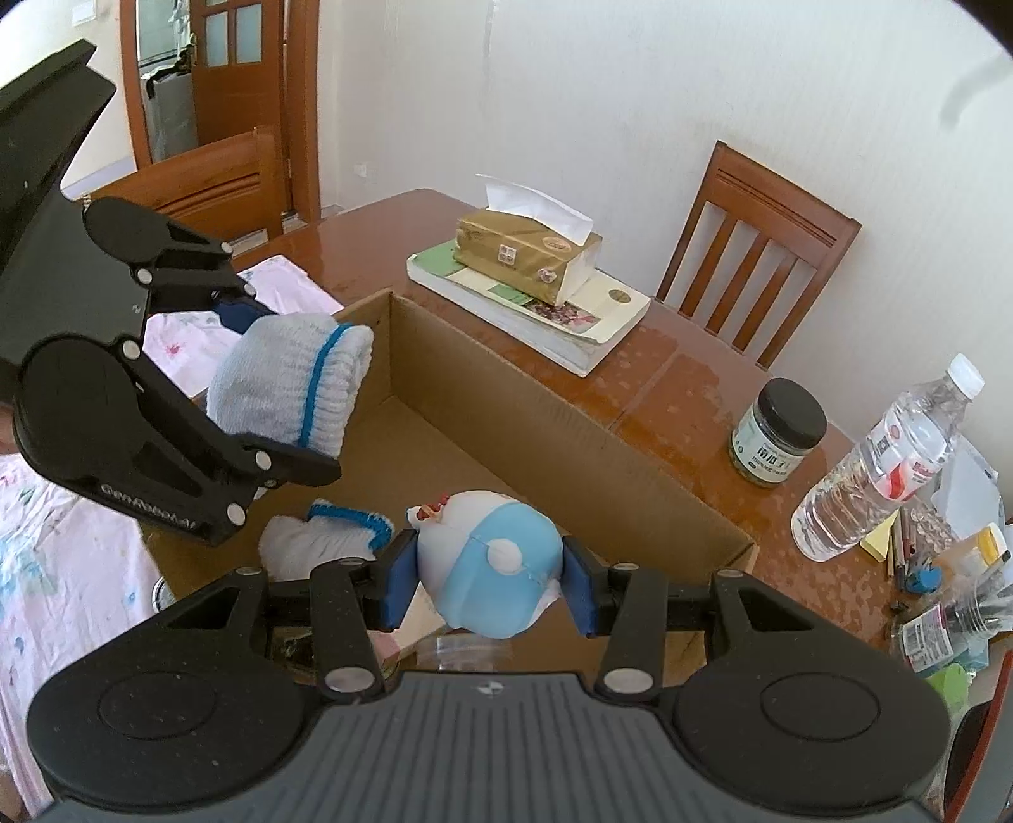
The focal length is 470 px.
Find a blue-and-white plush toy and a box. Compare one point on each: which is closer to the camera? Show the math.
Blue-and-white plush toy: at (490, 555), depth ≈ 11.4 cm
Box: at (511, 249), depth ≈ 44.7 cm
Comparison: 11.4 < 44.7
Closer to the camera: blue-and-white plush toy
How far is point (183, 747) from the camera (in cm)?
3.7
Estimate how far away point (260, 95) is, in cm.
151.1
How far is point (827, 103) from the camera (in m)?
0.621
